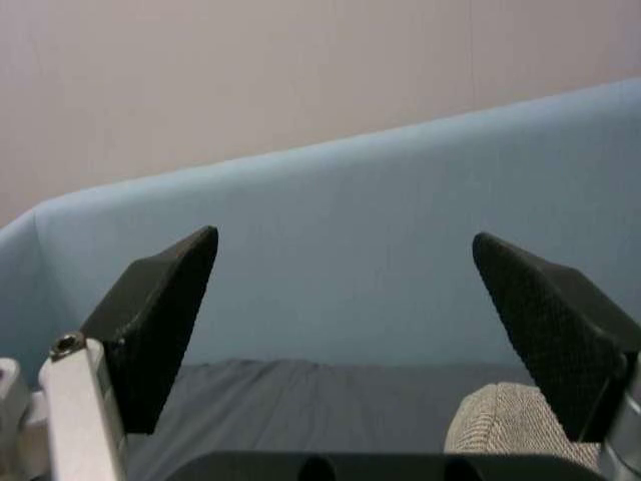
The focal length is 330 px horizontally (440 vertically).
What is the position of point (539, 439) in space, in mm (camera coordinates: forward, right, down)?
(323, 222, 147)

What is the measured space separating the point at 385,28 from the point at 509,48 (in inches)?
10.22

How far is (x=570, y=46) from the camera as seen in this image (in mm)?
648

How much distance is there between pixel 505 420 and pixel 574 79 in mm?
608

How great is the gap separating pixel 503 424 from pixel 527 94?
57.6cm

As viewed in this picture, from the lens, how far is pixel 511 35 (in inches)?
26.27

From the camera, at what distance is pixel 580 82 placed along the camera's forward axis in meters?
0.661

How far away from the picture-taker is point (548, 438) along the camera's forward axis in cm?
32.2

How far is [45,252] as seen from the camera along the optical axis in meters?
0.593

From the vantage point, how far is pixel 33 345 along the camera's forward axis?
585 mm

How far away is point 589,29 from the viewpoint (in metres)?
0.635

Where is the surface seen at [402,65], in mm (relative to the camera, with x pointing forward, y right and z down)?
(721, 188, -296)

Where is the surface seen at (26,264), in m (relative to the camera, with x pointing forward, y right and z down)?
(0.585, -0.528, 0.028)

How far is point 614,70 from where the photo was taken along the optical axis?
0.643m

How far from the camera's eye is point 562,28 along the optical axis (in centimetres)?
64.3

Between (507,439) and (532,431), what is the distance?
0.026 m
